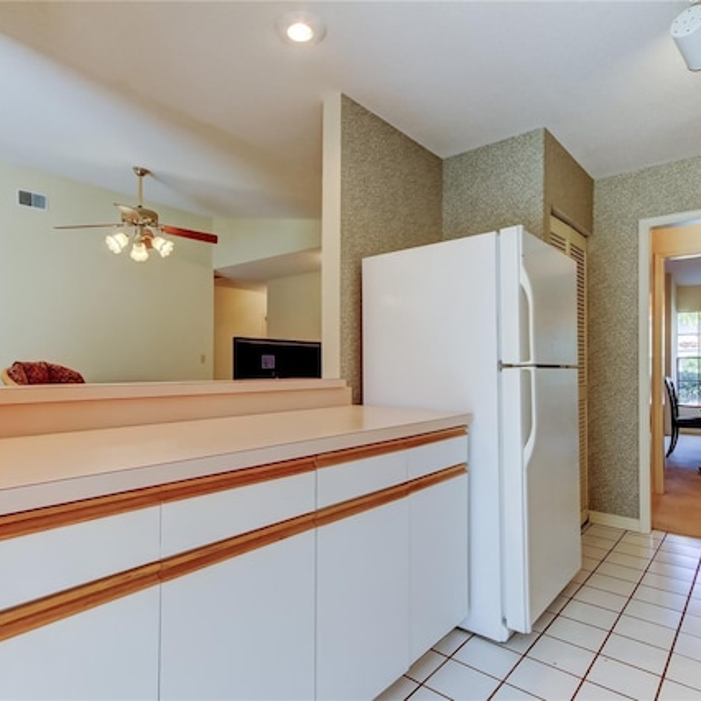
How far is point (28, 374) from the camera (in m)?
3.115
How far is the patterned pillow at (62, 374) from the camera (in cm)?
339.1
